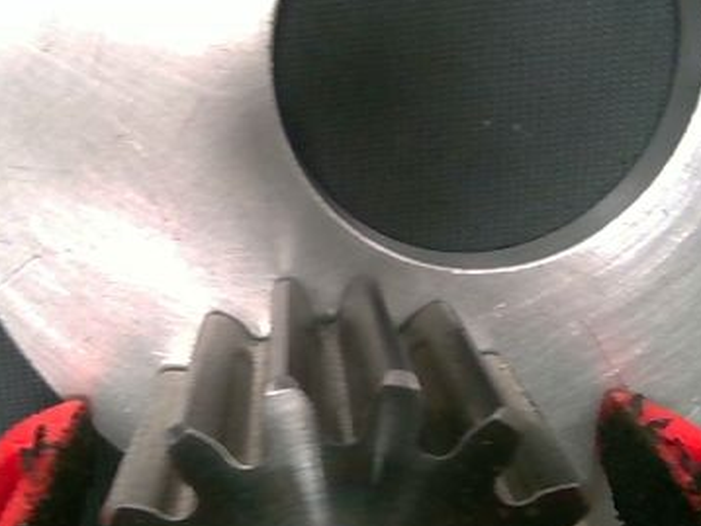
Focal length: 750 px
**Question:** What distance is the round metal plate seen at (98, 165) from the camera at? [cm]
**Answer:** Approx. 8.9 centimeters.

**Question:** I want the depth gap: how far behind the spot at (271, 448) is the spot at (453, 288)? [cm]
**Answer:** Approx. 2.6 centimeters.

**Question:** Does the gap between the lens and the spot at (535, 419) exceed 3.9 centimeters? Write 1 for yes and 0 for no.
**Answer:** 1

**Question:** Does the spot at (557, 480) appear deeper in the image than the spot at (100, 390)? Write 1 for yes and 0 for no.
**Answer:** 0

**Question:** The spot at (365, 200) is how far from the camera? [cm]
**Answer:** Approx. 9.8 centimeters.

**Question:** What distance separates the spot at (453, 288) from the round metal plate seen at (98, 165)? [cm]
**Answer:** Approx. 4.7 centimeters.

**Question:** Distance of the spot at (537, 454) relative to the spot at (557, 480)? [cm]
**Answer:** Approx. 0.4 centimeters.

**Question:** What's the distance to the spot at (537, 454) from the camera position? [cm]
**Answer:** Approx. 8.0 centimeters.

